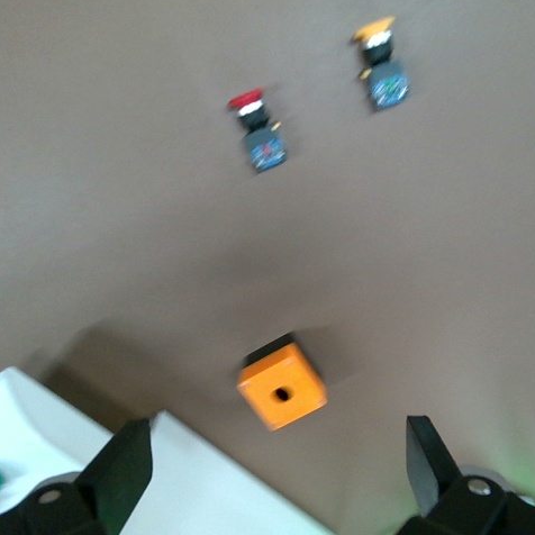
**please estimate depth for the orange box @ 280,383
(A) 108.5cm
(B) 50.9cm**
(B) 50.9cm

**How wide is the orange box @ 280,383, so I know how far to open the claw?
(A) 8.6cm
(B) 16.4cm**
(A) 8.6cm

